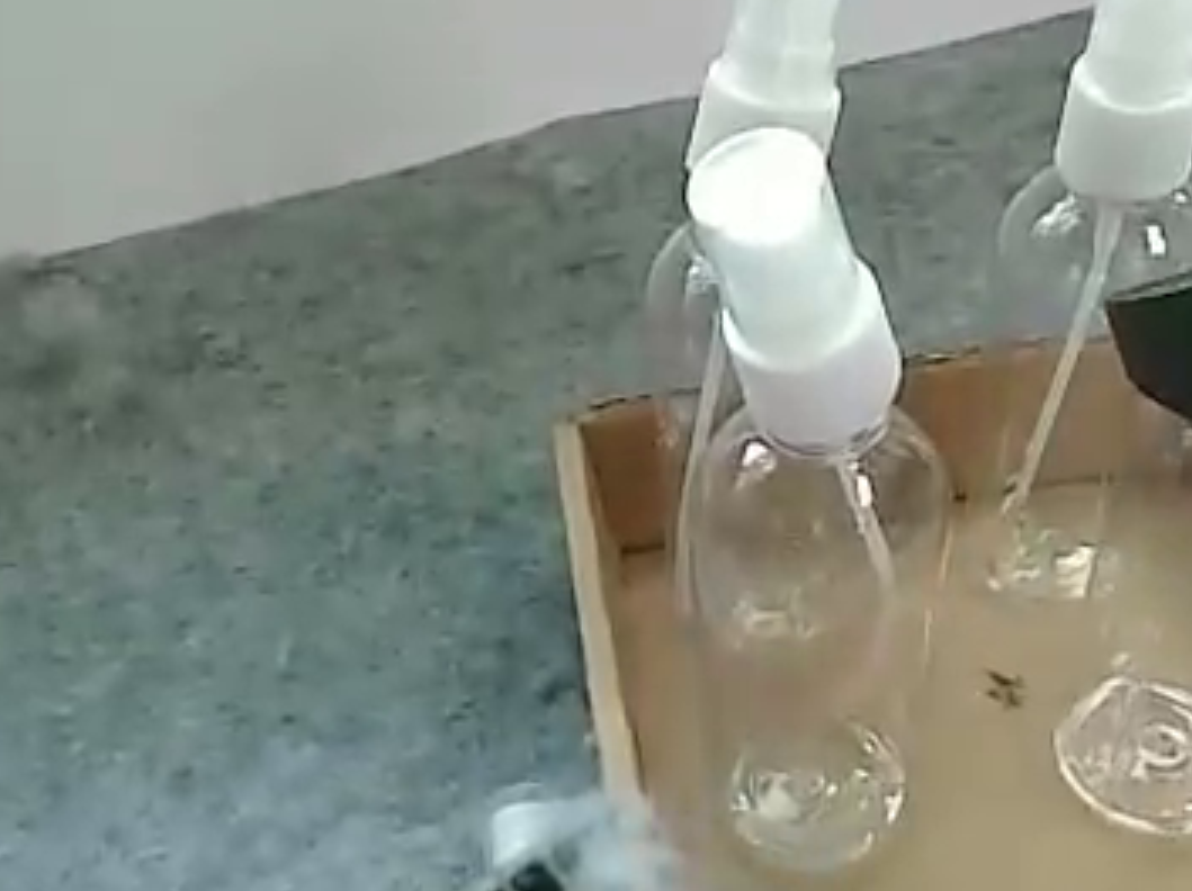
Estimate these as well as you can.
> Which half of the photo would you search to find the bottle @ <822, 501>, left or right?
Right.
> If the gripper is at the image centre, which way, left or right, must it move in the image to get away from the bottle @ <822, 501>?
Left.
